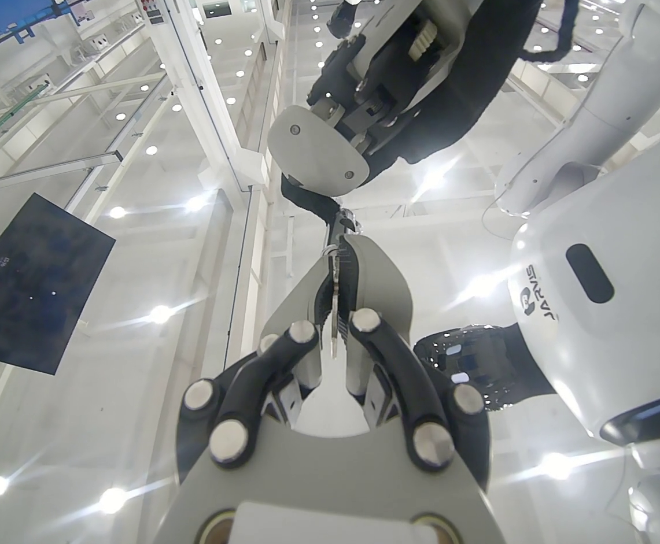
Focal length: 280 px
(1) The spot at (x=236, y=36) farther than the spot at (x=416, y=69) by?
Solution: Approx. 18.7 feet
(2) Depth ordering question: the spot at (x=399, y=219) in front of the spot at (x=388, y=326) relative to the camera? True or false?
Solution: False
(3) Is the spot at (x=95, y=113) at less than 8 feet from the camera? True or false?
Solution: False
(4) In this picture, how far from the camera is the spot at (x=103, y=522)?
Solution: Approx. 10.6 feet
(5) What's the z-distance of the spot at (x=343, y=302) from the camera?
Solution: Approx. 0.4 feet
